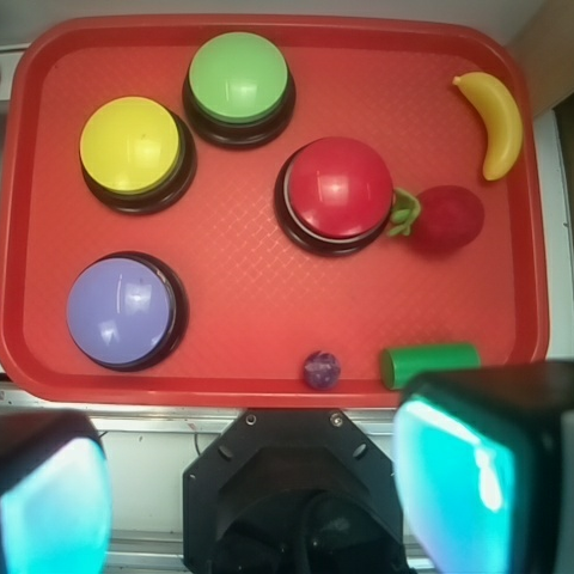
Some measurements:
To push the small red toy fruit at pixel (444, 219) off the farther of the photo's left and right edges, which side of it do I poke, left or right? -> Right.
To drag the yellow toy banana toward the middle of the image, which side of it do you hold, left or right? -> Left.
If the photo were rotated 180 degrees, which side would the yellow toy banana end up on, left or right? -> Left.
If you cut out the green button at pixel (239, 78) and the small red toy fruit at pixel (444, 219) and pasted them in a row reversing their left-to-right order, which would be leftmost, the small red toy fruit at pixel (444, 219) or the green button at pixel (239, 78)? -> The small red toy fruit.
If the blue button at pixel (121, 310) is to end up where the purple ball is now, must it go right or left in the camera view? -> Right.
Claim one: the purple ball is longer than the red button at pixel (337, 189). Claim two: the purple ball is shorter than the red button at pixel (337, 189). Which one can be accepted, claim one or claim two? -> Claim two.
